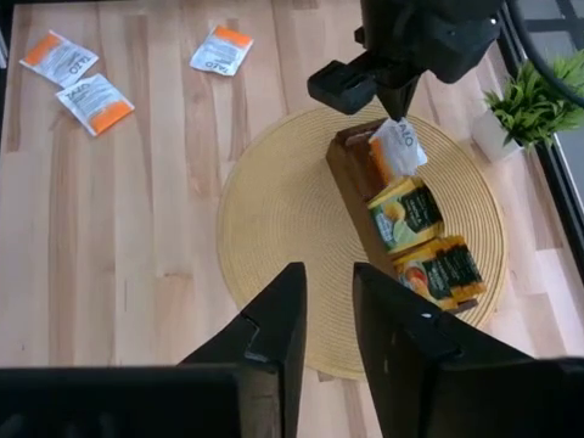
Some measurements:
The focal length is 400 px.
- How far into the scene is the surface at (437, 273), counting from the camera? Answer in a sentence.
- In this image, the depth of the surface at (437, 273) is roughly 40.9 cm.
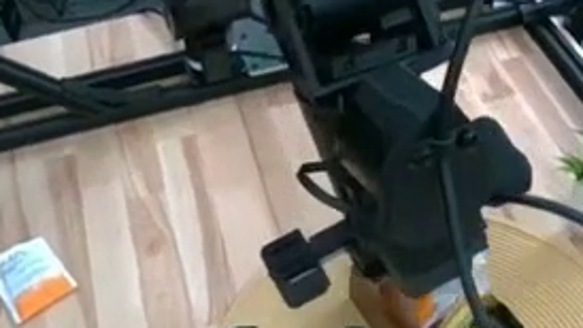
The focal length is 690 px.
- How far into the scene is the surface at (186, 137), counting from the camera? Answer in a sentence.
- In this image, the depth of the surface at (186, 137) is roughly 76.3 cm.
